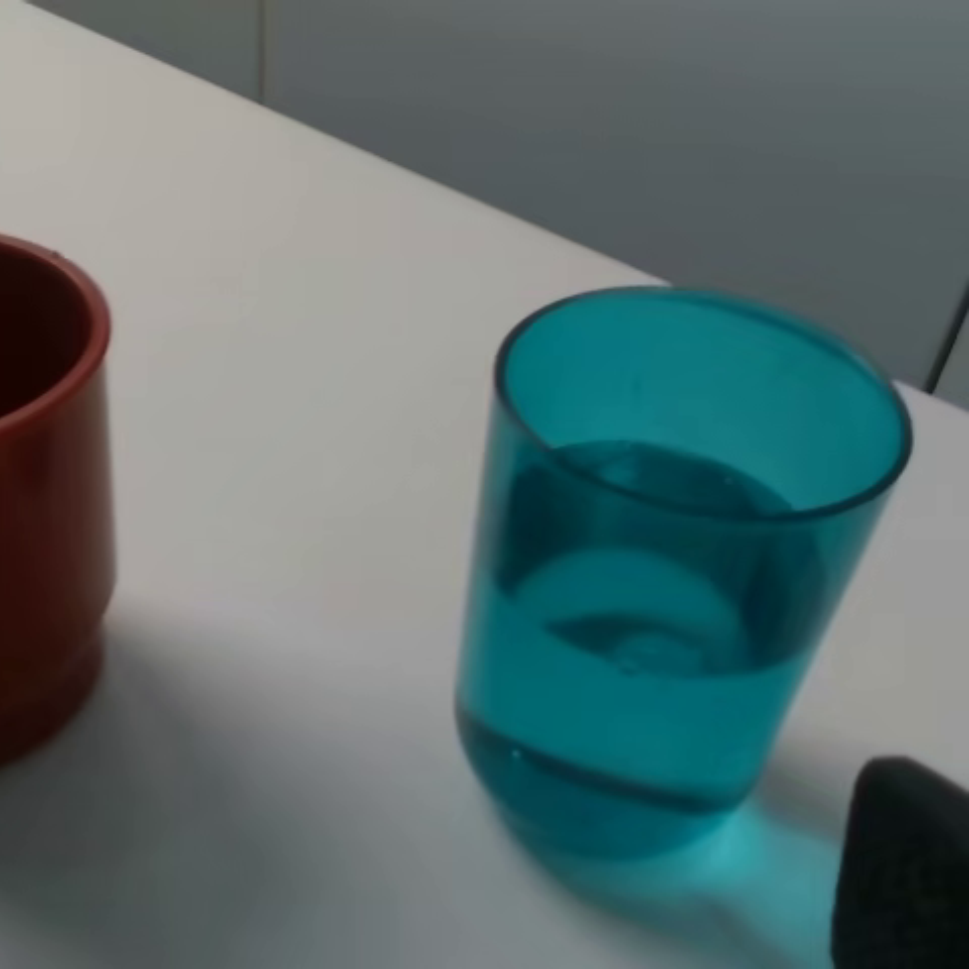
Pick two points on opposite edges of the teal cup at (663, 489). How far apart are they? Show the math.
Real span ≈ 11.4 cm
Opposite edges: (512, 811), (751, 304)
Span in pixels = √((751 - 512)² + (811 - 304)²) = 561 px
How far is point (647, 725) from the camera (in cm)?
22.9
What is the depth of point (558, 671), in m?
0.229
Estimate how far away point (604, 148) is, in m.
0.597
